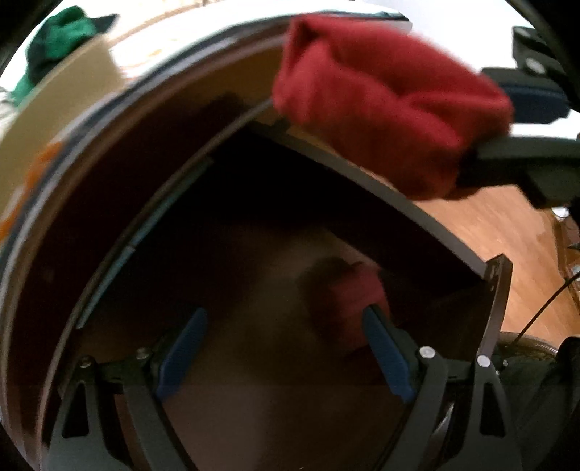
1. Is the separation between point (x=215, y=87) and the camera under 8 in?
yes
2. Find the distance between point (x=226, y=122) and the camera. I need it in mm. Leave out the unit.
118
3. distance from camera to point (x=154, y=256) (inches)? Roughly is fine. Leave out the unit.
8
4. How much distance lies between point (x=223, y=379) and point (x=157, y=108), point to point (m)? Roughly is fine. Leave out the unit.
0.19
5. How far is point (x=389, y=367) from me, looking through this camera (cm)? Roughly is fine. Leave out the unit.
7
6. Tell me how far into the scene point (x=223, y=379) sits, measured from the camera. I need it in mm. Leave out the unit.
156
